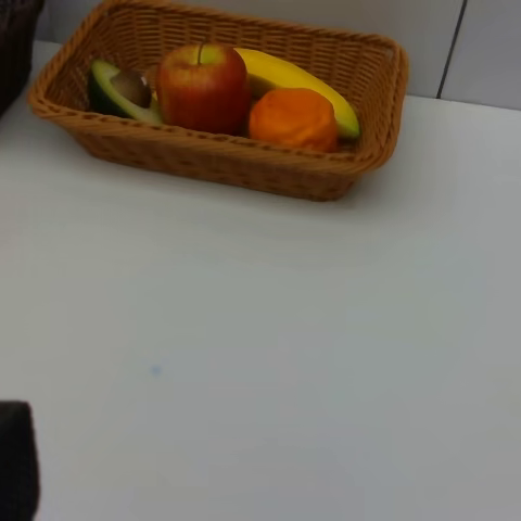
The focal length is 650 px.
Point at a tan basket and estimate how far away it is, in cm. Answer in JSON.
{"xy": [225, 164], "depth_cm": 52.8}
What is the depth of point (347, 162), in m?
0.49
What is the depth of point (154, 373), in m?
0.43
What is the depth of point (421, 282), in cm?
50.1
